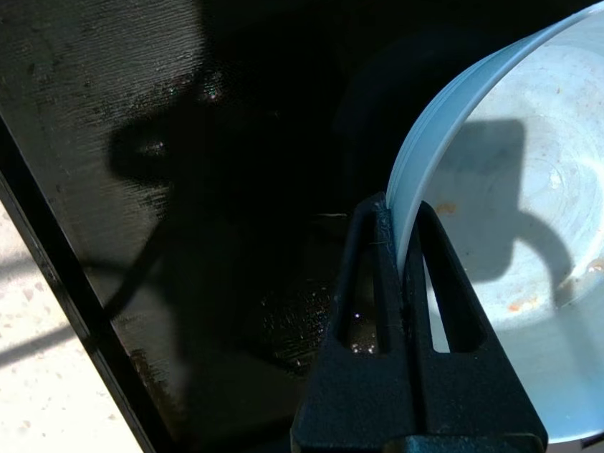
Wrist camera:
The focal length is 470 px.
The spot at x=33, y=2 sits 16.1 centimeters from the camera.
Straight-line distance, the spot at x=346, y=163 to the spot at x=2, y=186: 12.0 centimeters.
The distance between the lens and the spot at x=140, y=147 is 17.5 centimeters.
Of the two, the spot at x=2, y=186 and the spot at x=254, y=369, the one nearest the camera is the spot at x=2, y=186.
